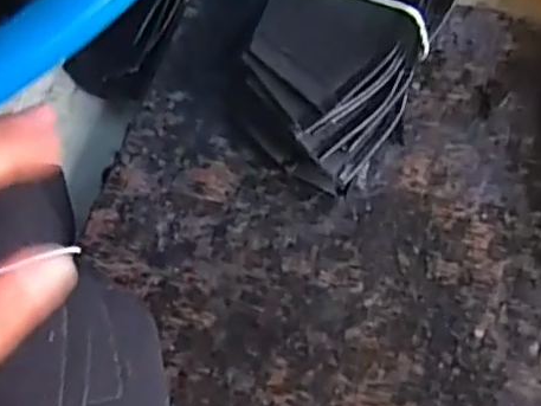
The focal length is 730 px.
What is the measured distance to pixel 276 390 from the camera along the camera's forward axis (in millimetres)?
284

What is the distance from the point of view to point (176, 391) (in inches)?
11.26

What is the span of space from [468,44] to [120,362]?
21.0cm

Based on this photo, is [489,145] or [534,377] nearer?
[534,377]

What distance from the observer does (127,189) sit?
32.5 centimetres

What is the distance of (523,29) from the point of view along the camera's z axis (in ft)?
1.11

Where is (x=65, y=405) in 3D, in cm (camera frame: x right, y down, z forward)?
(-7.4, 7.3, 26.9)

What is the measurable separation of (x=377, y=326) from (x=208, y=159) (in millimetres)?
105

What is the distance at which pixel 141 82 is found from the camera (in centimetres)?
35.1

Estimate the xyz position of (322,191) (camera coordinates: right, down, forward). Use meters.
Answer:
(0.022, -0.005, 0.314)

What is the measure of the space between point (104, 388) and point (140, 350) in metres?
0.02

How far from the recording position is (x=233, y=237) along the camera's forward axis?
31.0 cm

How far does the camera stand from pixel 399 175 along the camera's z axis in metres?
0.32

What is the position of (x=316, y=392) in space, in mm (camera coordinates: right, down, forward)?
(18, 73, 282)

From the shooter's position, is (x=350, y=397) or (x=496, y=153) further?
(x=496, y=153)

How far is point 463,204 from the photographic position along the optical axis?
307mm

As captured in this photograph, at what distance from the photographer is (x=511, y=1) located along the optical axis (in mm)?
378

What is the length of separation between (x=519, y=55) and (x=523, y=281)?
110mm

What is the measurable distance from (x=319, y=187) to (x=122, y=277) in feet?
0.30

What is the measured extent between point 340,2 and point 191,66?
0.08m
